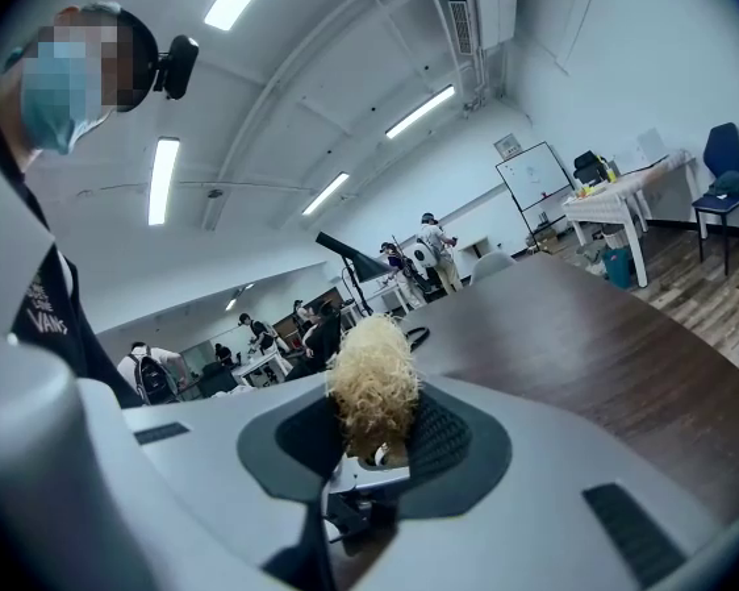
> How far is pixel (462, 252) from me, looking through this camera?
3.70m.
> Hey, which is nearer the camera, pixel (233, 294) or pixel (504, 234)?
Pixel (504, 234).
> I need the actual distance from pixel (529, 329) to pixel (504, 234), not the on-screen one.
3.85m.
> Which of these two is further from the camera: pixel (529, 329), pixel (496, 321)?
Pixel (496, 321).
